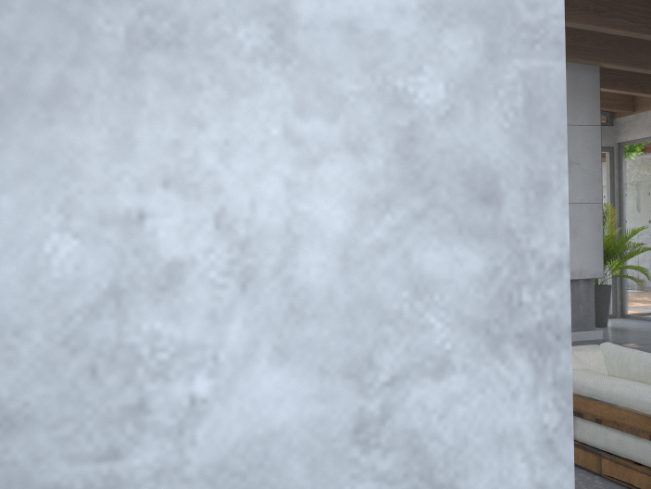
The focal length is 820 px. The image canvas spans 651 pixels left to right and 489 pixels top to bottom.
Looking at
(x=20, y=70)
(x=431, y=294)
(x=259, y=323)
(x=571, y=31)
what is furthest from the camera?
(x=571, y=31)

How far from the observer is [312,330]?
1.92 feet

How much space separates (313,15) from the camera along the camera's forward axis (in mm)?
588

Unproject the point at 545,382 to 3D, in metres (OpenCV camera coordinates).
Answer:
(0.18, 0.11, 0.64)

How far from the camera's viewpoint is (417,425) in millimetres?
610

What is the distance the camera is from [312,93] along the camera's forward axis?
0.59 m

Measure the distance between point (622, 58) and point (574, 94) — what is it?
0.73m

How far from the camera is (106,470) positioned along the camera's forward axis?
0.54 m

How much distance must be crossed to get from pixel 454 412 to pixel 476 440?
0.10 feet

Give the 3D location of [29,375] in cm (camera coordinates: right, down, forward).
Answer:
(-19, 8, 53)

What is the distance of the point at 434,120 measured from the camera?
62 cm

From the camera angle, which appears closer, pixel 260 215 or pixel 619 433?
pixel 260 215

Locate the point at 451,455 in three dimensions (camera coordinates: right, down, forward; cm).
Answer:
(10, 16, 62)

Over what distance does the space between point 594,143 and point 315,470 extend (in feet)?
33.7

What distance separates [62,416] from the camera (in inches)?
21.1

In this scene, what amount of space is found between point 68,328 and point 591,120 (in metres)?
10.4

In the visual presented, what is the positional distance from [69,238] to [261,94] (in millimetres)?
162

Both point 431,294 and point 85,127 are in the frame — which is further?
point 431,294

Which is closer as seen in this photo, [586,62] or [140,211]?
[140,211]

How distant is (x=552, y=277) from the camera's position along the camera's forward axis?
2.12 feet

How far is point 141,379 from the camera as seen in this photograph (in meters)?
0.55

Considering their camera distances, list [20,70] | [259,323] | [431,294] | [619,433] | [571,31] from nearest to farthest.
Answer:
[20,70], [259,323], [431,294], [619,433], [571,31]

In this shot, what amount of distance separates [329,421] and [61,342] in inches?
7.6
